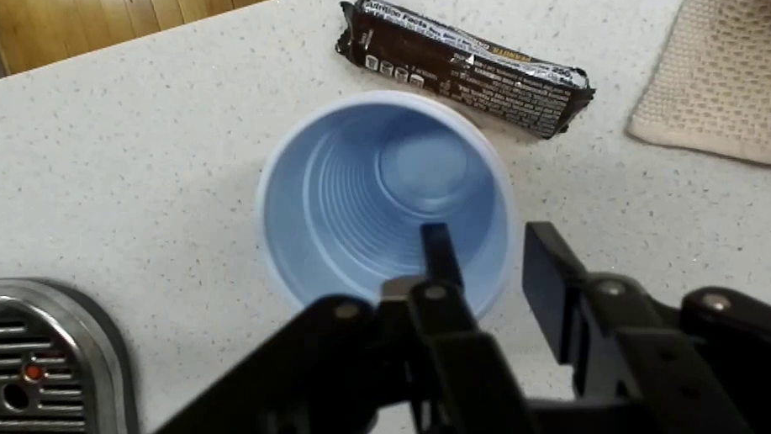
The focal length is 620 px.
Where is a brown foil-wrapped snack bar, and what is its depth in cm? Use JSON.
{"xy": [534, 92], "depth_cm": 28.8}
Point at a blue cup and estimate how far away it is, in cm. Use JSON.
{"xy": [384, 168], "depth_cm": 32.3}
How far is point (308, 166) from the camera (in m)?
0.24
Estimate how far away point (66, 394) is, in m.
0.39
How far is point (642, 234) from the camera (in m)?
0.32
